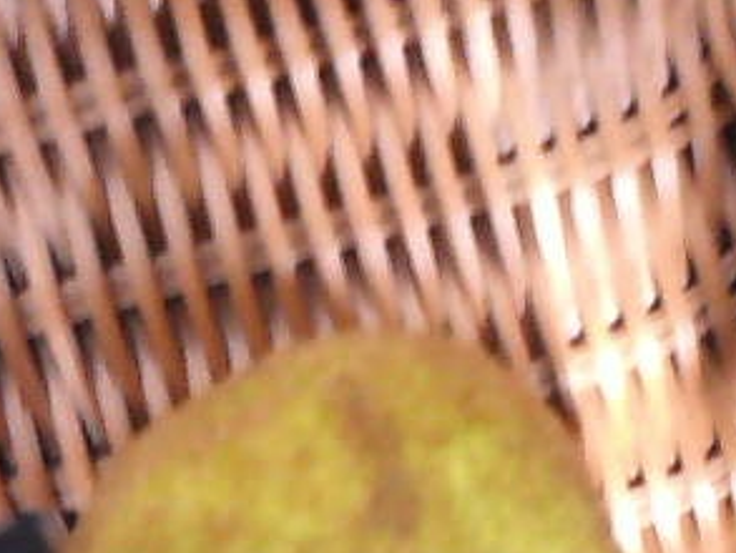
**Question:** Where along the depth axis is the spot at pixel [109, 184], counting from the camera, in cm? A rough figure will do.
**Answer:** The spot at pixel [109, 184] sits about 13 cm away.

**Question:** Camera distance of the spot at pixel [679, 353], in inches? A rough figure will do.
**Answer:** Approximately 5 in.

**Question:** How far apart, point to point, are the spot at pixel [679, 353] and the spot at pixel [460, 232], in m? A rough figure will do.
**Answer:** My estimate is 0.03 m.

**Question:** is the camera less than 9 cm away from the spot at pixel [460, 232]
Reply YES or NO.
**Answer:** NO

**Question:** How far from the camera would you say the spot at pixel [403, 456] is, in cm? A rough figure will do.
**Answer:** The depth is 9 cm.

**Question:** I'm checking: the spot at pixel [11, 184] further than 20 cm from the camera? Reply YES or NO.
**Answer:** NO

